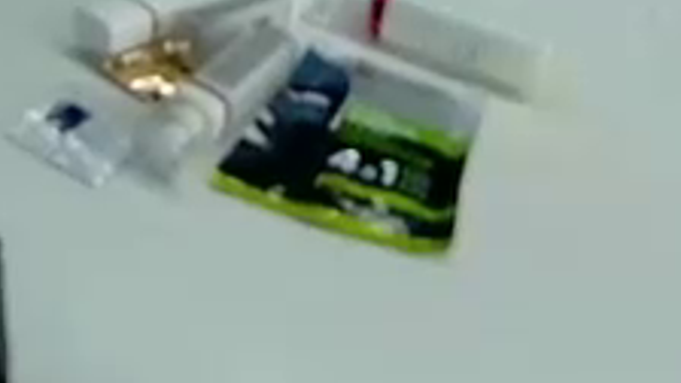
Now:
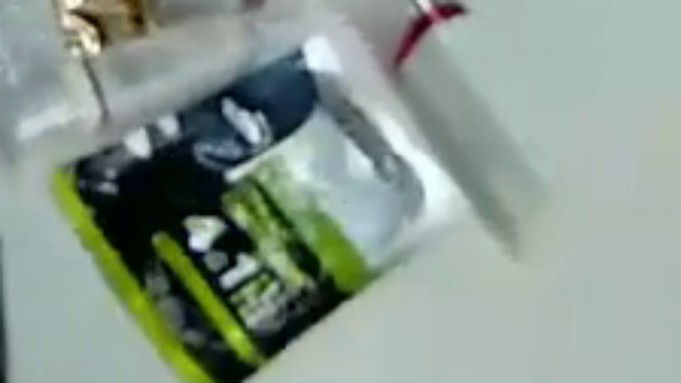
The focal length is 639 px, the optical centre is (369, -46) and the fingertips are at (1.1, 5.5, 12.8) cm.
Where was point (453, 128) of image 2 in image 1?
[436, 56]
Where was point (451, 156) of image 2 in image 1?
[448, 71]
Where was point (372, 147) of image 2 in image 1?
[398, 83]
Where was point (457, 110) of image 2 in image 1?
[433, 41]
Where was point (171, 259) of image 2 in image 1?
[340, 185]
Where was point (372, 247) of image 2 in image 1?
[451, 131]
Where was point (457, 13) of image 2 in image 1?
out of view
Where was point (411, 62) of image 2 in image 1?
[385, 28]
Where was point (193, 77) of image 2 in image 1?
[266, 76]
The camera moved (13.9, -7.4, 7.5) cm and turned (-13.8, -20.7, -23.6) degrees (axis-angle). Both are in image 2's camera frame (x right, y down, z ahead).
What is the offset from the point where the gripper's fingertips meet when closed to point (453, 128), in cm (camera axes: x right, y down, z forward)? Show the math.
Match in image 1: (436, 56)
Lens distortion: small
Without the rotation = (436, 56) rotated by (13.8, 20.7, 23.6) degrees = (661, -24)
Parallax in x = 661 − 453 = 208 px
Pixels from centre = 661 − 369 = 292 px
Depth = (focal length × move right − pixels from centre × move ahead) / parallax = (639 × 13.9 − 292 × 7.5) / 208 = (8882.1 − 2190) / 208 = 6692.1 / 208 = 32.2 cm
Right of the camera ≈ 4.4 cm
Down from the camera ≈ 9.1 cm
From the fingertips = (right, down, depth) − fingertips = (4.4, 9.1, 32.2) − (1.1, 5.5, 12.8) = (3.3, 3.6, 19.4) cm
Between the fingers? no
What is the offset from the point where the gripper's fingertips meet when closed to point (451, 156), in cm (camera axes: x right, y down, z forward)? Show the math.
Match in image 1: (448, 71)
Lens distortion: small
Without the rotation = (448, 71) rotated by (13.8, 20.7, 23.6) degrees = (666, -4)
Parallax in x = 666 − 451 = 215 px
Pixels from centre = 666 − 369 = 297 px
Depth = (focal length × move right − pixels from centre × move ahead) / parallax = (639 × 13.9 − 297 × 7.5) / 215 = (8882.1 − 2227.5) / 215 = 6654.6 / 215 = 31.0 cm
Right of the camera ≈ 4.1 cm
Down from the camera ≈ 10.2 cm
From the fingertips = (right, down, depth) − fingertips = (4.1, 10.2, 31.0) − (1.1, 5.5, 12.8) = (3.0, 4.7, 18.2) cm
Between the fingers? no
